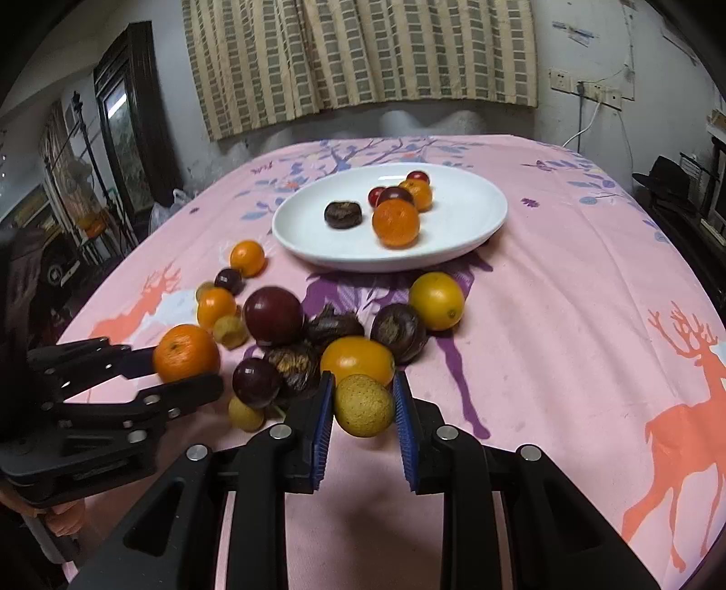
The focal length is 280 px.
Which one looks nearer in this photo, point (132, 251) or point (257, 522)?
point (257, 522)

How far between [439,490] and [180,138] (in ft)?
6.101

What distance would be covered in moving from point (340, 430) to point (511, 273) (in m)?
0.183

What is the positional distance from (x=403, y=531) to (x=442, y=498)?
2.6 centimetres

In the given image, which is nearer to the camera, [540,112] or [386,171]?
[386,171]

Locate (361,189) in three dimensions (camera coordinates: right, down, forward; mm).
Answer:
(-5, -169, 370)

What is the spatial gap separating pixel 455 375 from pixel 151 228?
1.403 metres

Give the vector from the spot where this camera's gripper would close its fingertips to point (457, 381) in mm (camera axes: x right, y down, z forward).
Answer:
(54, 7, 29)

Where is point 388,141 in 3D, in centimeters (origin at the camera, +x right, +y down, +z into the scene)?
(5.4, -38.7, 56.0)

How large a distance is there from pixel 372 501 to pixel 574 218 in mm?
365

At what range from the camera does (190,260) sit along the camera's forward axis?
1.064 feet

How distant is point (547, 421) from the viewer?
12.4cm

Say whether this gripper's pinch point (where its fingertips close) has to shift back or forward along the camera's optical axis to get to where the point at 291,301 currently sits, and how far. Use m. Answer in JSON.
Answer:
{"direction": "forward", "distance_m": 0.035}

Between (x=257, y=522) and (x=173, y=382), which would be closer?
(x=257, y=522)

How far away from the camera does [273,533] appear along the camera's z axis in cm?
4.2

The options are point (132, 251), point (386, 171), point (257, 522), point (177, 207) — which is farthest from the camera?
point (132, 251)

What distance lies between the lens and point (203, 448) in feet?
0.215

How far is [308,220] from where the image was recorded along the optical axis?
12.74 inches

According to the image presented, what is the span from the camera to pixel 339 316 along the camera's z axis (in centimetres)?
17.6

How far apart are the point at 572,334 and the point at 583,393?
0.152ft

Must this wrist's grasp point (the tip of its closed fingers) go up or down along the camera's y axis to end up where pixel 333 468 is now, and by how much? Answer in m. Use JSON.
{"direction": "down", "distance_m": 0.049}

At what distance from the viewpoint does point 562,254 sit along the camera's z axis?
0.221 metres

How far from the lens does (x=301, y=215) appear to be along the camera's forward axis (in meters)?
0.325

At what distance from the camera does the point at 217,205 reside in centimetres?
46.5

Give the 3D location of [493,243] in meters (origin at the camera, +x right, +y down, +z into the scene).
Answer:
(0.125, -0.064, 0.246)

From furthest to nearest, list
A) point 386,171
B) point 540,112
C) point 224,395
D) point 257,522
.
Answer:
point 540,112
point 386,171
point 224,395
point 257,522

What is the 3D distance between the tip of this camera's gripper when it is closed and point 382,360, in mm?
24
